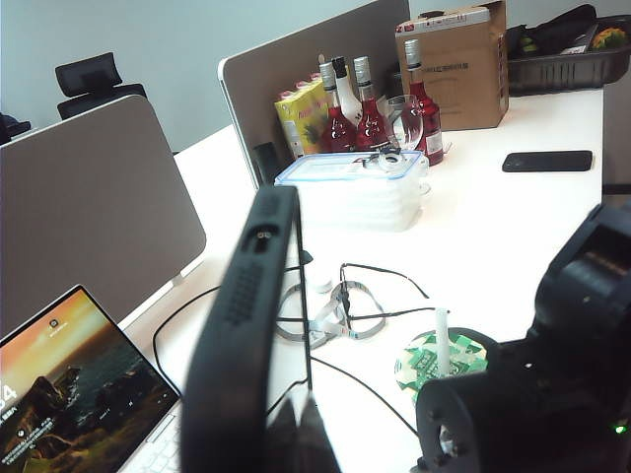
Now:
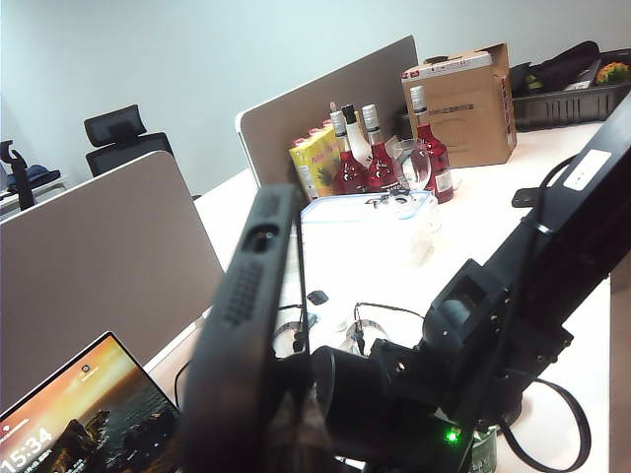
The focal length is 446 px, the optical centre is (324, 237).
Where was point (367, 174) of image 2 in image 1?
[356, 132]
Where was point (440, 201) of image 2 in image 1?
[430, 163]
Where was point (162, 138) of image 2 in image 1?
[139, 90]
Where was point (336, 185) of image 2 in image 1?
[323, 143]
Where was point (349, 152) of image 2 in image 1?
[338, 108]
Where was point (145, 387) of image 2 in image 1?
[119, 344]
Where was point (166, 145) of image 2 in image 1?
[143, 97]
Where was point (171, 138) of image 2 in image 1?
[148, 91]
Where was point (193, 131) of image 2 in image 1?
[172, 84]
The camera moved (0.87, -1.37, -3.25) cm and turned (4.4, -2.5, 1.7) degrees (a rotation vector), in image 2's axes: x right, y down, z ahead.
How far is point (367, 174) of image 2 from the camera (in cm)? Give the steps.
Match in image 1: (356, 132)
Lens distortion: small
With the camera's turn undone = (356, 132) rotated by (-4.4, 2.5, -1.7) degrees = (372, 166)
Parallax in y = 166 - 174 = -8 px, too small to triangulate
Depth by eye ≈ 108.5 cm
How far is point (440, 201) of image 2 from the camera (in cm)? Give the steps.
Match in image 1: (430, 163)
Lens distortion: small
With the camera's turn undone = (430, 163) rotated by (-4.4, 2.5, -1.7) degrees = (448, 194)
Parallax in x = 448 - 440 = 8 px, too small to triangulate
Depth by eye ≈ 111.3 cm
